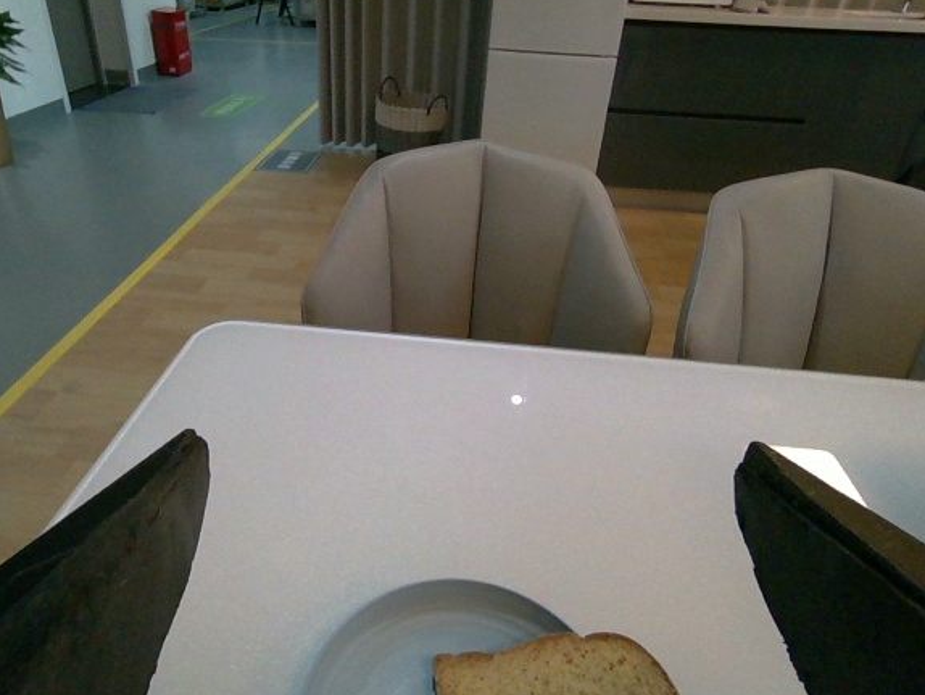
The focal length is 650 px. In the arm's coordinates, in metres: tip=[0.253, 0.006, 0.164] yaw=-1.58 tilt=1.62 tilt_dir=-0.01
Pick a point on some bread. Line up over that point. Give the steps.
Bread: at (556, 670)
Spot straight below the gripper: below the picture
Offset right in the picture ≈ 0.092 m
Offset up in the picture ≈ 0.174 m
Picture right, in the arm's axes = (cos(yaw), sin(yaw)) = (cos(-1.58), sin(-1.58)) = (-0.009, -1.000)
Picture up, in the arm's axes = (-sin(yaw), cos(yaw)) = (1.000, -0.009)
Move = offset right × picture right + offset up × picture up = 0.092 × (-0.009, -1.000) + 0.174 × (1.000, -0.009) = (0.173, -0.094) m
Goal = tip + move = (0.253, 0.006) + (0.173, -0.094) = (0.426, -0.088) m
Distance to move = √(0.173² + (-0.094)²) = 0.197 m
Lined up before moving (within 0.02 m)? 0.197 ≥ 0.02, so no
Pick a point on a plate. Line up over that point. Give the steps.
Plate: at (377, 650)
Spot straight below the gripper: below the picture
Offset right in the picture ≈ -0.020 m
Offset up in the picture ≈ 0.209 m
Picture right, in the arm's axes = (cos(yaw), sin(yaw)) = (cos(-1.58), sin(-1.58)) = (-0.009, -1.000)
Picture up, in the arm's axes = (-sin(yaw), cos(yaw)) = (1.000, -0.009)
Move = offset right × picture right + offset up × picture up = -0.020 × (-0.009, -1.000) + 0.209 × (1.000, -0.009) = (0.209, 0.018) m
Goal = tip + move = (0.253, 0.006) + (0.209, 0.018) = (0.462, 0.024) m
Distance to move = √(0.209² + 0.018²) = 0.210 m
Lined up before moving (within 0.02 m)? 0.210 ≥ 0.02, so no
